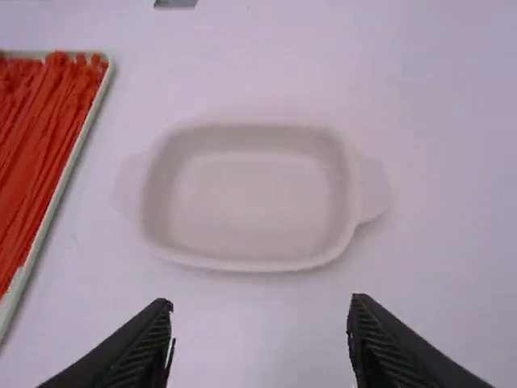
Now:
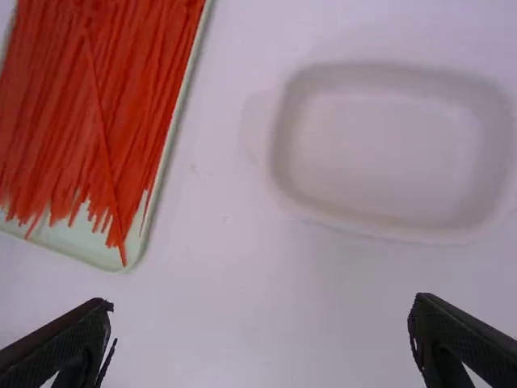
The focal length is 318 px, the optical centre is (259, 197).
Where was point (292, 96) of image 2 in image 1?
[165, 159]
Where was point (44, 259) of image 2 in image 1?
out of view
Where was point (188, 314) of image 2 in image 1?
out of view
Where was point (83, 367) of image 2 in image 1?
on the gripper
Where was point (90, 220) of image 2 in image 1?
out of view
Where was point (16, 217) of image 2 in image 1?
out of view
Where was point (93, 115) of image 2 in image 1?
out of view
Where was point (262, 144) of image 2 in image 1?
[134, 199]
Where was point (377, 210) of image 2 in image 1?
[253, 253]
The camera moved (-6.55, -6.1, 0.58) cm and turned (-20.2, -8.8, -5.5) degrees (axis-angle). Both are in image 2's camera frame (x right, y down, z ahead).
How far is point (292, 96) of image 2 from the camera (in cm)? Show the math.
Match in image 1: (165, 159)
Lens distortion: small
Corrected for the turn = (165, 159) rotated by (20.2, 8.8, 5.5) degrees = (219, 31)
Parallax in x = 219 - 292 = -73 px
Pixels from centre = 219 - 259 = -40 px
Depth = (focal length * move right - pixels from centre * move ahead) / parallax = (318 * (-6.55) - (-40) * 0.58) / (-73) = (-2082.9 - (-23.2)) / (-73) = -2059.7 / (-73) = 28.2 cm
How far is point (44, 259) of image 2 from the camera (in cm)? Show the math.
Match in image 1: out of view, so can't triangulate
Depth ≈ 36.3 cm
